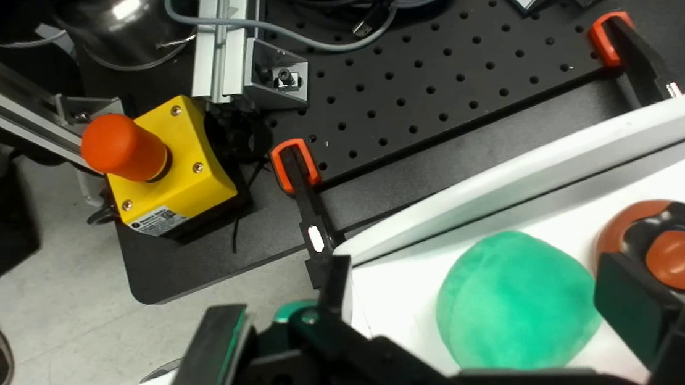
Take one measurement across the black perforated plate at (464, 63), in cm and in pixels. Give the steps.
Physical size ≈ 23.0 cm
Edge pixels: (309, 105), (596, 54)
Apparent size = √((596 - 309)² + (105 - 54)²) = 291 px
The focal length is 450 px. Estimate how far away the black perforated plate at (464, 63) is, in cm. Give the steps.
Depth = focal length × physical size / apparent size = 450 × 23.0 / 291 = 35.6 cm
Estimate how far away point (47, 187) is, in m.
1.214
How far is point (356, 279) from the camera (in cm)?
23.7
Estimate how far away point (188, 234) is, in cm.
36.7
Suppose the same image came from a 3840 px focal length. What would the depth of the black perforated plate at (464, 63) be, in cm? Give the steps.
Depth = focal length × physical size / apparent size = 3840 × 23.0 / 291 = 303.5 cm
